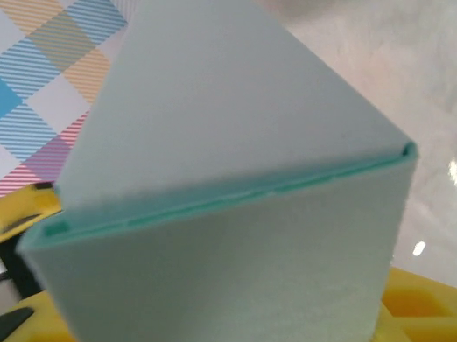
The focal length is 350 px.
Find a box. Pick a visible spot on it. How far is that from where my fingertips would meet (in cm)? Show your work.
Where the fingertips would meet: at (251, 268), depth ≈ 9.3 cm
Box: at (234, 184), depth ≈ 4.5 cm
Ahead = object depth - fingertip depth = 4.5 - 9.3 = -4.8 cm
Right of the fingertips ≈ -0.3 cm
Down from the fingertips ≈ -2.9 cm
Distance = √(ahead² + right² + down²) = √((-4.8)² + (-0.3)² + (-2.9)²) = 5.6 cm
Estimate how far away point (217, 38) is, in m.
0.080
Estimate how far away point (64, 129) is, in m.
0.698
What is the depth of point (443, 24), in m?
0.119
